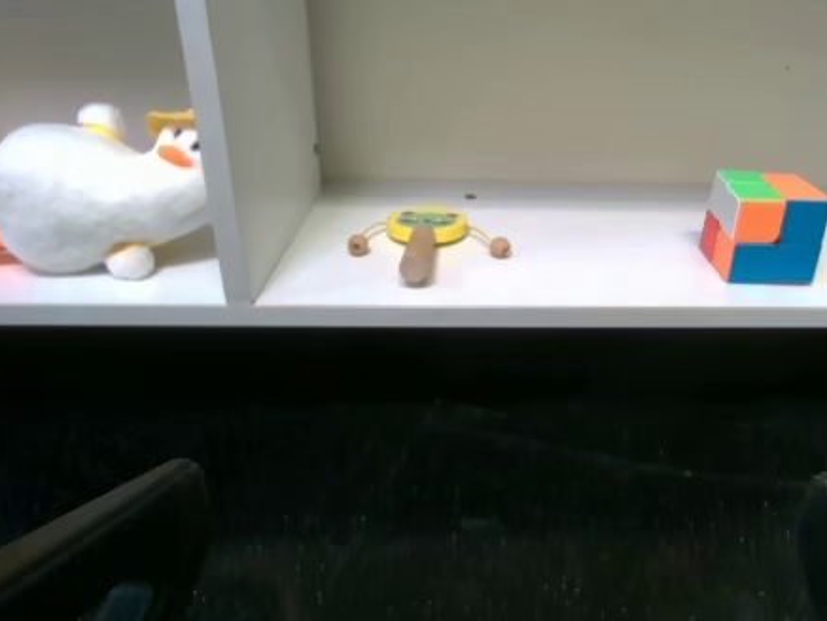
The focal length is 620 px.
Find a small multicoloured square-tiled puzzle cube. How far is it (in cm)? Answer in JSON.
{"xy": [769, 211], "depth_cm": 32.9}
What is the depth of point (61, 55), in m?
0.40
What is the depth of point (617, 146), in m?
0.47
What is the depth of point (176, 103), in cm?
41.1
